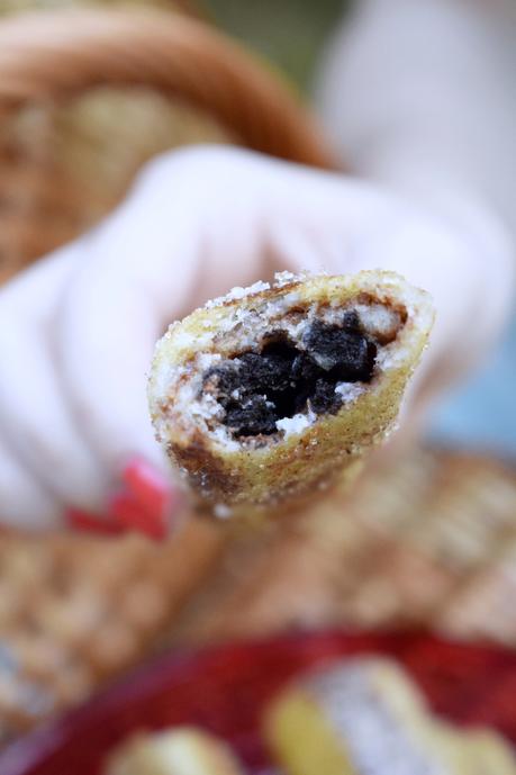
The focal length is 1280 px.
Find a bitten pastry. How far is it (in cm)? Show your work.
Location: (286, 384)
Edges: (166, 451), (427, 298)
Size in the image = √((427 − 166)² + (451 − 298)²) = 303 px
Real size ≈ 4.0 cm
Distance from the camera = focal length × real size / size in the image = 1280 × 4.0 / 303 = 16.9 cm
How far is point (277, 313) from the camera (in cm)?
17.1
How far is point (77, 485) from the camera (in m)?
0.241
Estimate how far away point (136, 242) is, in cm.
24.1
